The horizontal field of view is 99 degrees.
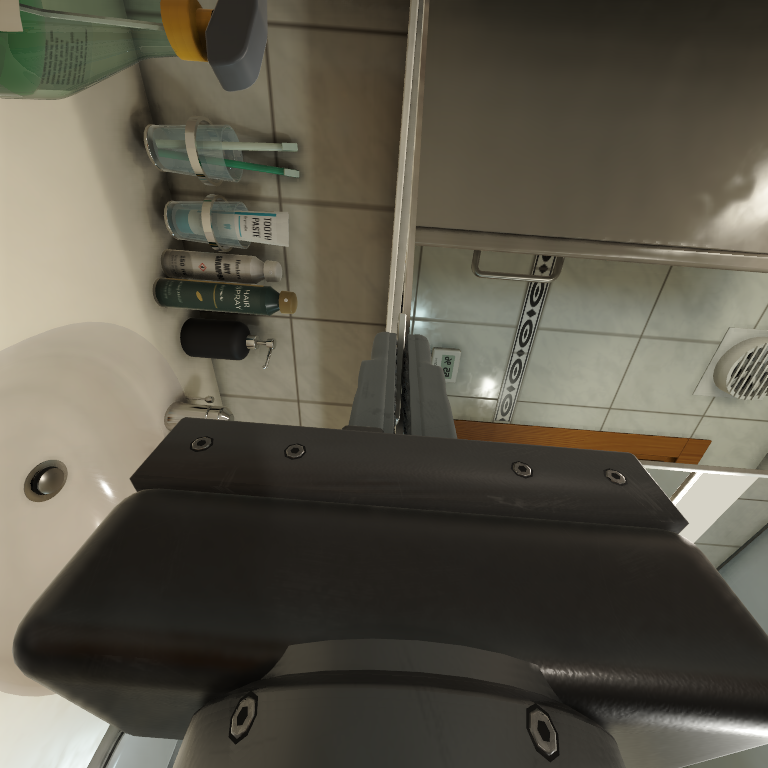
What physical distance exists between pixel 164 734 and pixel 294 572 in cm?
4.6

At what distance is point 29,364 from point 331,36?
559 mm

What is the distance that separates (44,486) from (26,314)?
0.30 metres

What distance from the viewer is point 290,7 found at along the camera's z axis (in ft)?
1.34

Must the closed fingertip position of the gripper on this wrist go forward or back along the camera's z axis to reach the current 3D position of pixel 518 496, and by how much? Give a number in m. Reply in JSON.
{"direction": "back", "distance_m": 0.097}

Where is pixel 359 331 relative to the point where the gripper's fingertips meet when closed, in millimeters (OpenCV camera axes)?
(-57, -87, 478)

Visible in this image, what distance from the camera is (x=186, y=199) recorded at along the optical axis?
53.0 centimetres

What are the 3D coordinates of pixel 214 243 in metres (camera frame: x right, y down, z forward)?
(-0.253, -0.210, 0.483)

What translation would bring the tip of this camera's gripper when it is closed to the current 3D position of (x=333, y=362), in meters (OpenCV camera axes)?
(-0.114, -0.029, 0.517)

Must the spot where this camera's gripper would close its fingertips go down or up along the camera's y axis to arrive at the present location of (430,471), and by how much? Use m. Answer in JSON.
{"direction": "down", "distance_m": 0.035}

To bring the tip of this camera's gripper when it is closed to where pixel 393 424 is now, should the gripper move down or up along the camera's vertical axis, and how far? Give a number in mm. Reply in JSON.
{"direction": "down", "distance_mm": 29}

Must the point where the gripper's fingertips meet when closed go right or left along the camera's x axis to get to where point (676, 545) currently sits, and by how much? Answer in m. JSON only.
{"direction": "right", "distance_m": 0.044}

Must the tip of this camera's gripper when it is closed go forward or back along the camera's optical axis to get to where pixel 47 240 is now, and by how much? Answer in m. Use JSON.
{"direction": "forward", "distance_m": 0.184}

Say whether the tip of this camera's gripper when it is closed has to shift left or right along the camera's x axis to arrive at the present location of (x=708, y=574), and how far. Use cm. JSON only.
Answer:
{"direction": "right", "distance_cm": 4.6}

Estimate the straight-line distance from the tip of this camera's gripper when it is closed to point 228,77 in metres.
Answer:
0.25

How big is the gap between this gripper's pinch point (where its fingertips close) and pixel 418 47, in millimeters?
378

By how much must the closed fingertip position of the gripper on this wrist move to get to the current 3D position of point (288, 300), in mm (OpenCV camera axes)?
(-159, -115, 347)

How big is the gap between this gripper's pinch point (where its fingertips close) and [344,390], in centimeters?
56.3

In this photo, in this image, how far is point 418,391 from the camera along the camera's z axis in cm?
11.7

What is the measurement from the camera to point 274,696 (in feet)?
0.12
